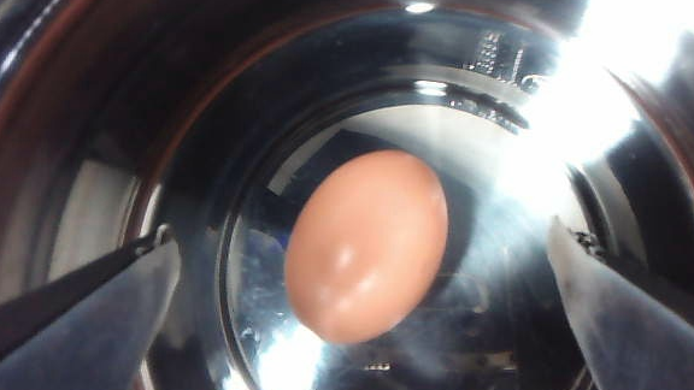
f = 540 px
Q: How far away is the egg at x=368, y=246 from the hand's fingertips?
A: Approximately 8mm.
